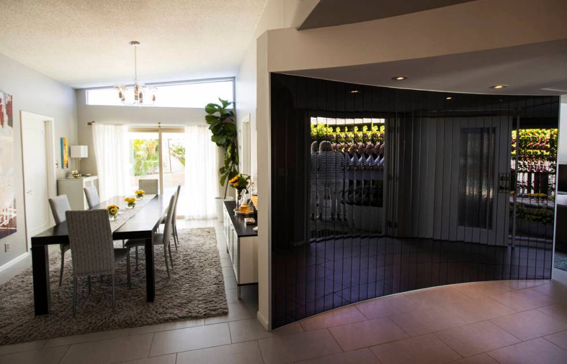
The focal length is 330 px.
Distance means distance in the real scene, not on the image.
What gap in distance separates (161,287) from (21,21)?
313 centimetres

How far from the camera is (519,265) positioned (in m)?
3.74

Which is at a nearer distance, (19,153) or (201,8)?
(201,8)

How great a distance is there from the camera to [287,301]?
2787 mm

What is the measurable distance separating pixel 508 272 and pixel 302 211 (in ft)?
8.87

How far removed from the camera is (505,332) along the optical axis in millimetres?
2674

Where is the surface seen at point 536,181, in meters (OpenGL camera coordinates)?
(2.85, 0.00, -3.68)

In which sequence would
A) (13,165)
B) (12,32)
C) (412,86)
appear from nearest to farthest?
(412,86) < (12,32) < (13,165)

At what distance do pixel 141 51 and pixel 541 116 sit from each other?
5129 mm

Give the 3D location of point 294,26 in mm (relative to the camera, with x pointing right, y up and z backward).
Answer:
(83, 1202, -2533)

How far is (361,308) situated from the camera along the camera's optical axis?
304cm

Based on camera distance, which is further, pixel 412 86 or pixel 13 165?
pixel 13 165

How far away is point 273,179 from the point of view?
8.65 feet

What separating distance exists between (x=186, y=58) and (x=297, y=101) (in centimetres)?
343

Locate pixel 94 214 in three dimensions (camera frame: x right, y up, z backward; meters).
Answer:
(-1.65, -0.28, -2.83)

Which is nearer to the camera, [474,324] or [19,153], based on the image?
[474,324]

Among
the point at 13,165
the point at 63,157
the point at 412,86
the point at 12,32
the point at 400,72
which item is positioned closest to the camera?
the point at 400,72

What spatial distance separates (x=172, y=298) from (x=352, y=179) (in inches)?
82.5

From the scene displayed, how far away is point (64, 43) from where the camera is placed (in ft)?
13.3

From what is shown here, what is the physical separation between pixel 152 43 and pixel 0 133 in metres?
2.20

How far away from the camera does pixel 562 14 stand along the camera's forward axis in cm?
198

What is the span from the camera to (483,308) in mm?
3084

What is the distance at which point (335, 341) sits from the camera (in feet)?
8.27
